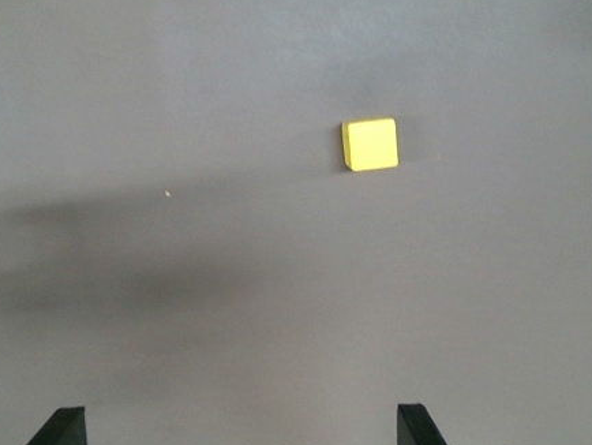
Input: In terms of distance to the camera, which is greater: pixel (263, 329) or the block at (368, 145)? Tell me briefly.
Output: Comparing pixel (263, 329) with the block at (368, 145), the object at greater depth is pixel (263, 329).
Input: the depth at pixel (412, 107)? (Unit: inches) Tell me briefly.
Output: The z-distance from the camera to pixel (412, 107) is 23in.
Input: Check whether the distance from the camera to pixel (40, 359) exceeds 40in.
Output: No.
